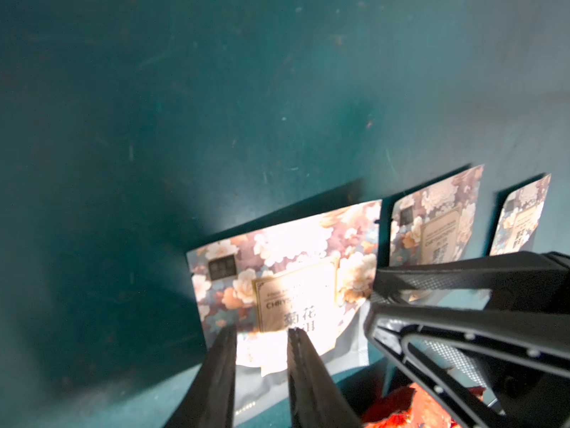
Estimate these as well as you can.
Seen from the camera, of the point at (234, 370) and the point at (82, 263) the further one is the point at (234, 370).
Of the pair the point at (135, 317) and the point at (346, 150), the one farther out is the point at (346, 150).
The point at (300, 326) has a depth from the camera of 11.0 cm.
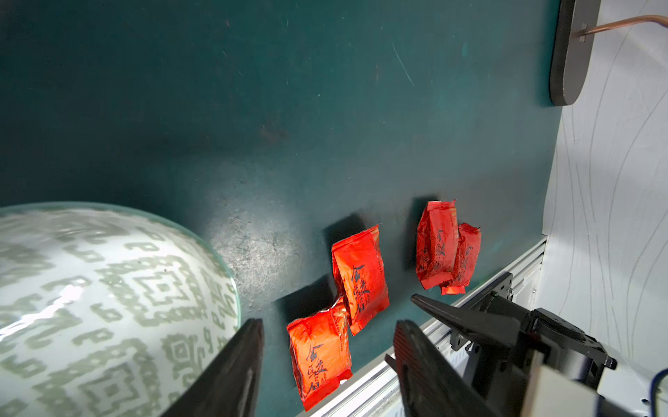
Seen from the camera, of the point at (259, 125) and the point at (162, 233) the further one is the point at (259, 125).
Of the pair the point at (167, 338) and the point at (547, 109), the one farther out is the point at (547, 109).
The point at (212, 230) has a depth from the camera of 15.6 cm.
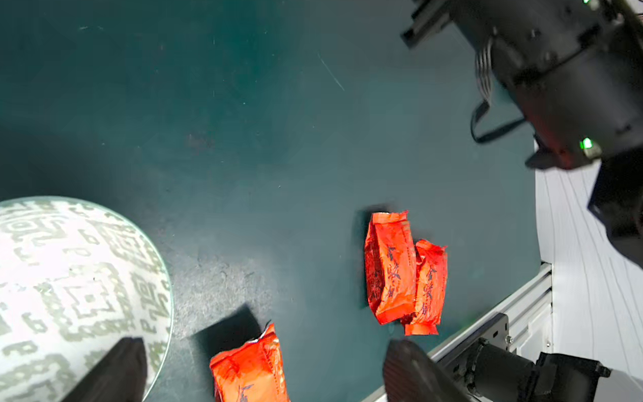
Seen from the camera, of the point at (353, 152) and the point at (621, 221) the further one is the point at (353, 152).
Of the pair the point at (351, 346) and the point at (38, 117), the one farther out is the point at (351, 346).
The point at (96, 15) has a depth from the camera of 17.8 cm.
